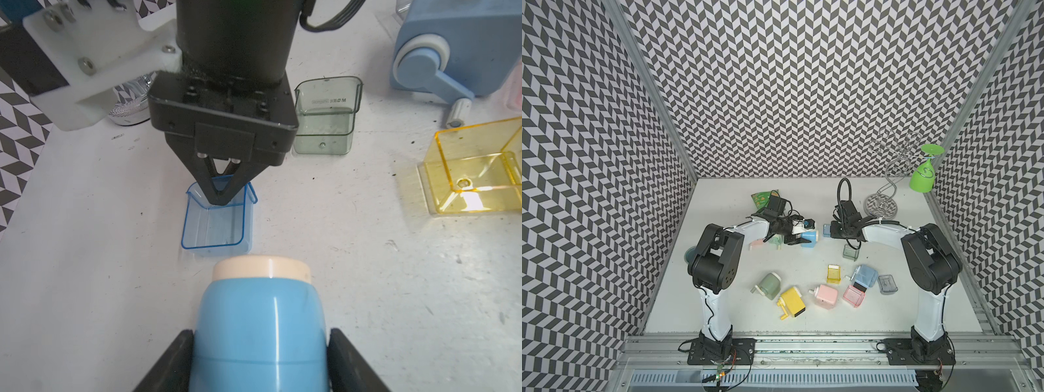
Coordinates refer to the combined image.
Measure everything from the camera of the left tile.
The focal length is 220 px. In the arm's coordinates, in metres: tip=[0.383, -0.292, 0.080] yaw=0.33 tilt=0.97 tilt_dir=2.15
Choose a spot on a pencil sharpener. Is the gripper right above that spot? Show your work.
Pencil sharpener: pixel (467, 38)
Where the gripper would land: (248, 333)
Gap right in the image: about 0.146 m
Gap up in the image: about 0.166 m
Image right, in the arm's axes = (cos(yaw), sin(yaw)) = (cos(0.33), sin(0.33)) = (0.946, 0.324)
Image up, in the arm's axes = (-sin(yaw), cos(yaw)) = (-0.324, 0.946)
Move = gap right * image right + gap up * image up = 0.146 * (0.946, 0.324) + 0.166 * (-0.324, 0.946) = (0.084, 0.204) m
New position = tip + move = (0.383, -0.292) + (0.084, 0.204) = (0.467, -0.088) m
Length of the move = sqrt(0.084^2 + 0.204^2) = 0.221 m
Lined up (within 0.02 m)? 0.221 >= 0.02, so no
